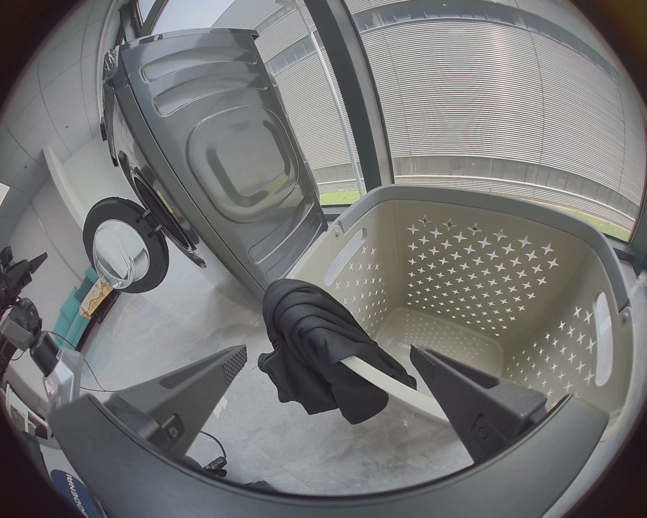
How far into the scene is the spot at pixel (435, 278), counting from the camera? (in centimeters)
32.7 cm.
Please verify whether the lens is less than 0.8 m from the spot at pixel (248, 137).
Yep.
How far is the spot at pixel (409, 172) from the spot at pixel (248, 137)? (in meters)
0.590 m.
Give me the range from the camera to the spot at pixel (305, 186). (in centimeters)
52.7 cm.
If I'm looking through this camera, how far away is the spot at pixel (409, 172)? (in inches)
24.1 in.
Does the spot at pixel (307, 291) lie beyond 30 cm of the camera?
Nope.
